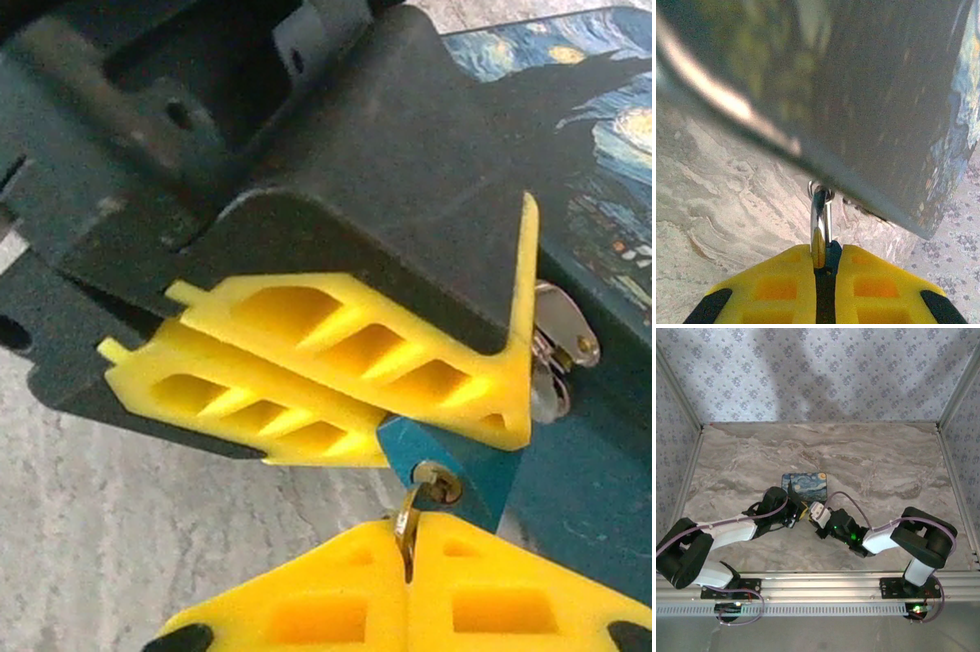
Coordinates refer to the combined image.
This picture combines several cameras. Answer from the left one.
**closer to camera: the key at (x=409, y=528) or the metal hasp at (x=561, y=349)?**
the key

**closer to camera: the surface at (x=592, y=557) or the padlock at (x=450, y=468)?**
the padlock at (x=450, y=468)

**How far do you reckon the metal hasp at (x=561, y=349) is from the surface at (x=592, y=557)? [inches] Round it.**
about 2 in

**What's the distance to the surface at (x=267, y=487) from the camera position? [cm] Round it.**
about 17 cm

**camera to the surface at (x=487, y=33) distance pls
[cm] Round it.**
about 18 cm

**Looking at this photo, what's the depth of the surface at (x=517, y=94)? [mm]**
about 160 mm

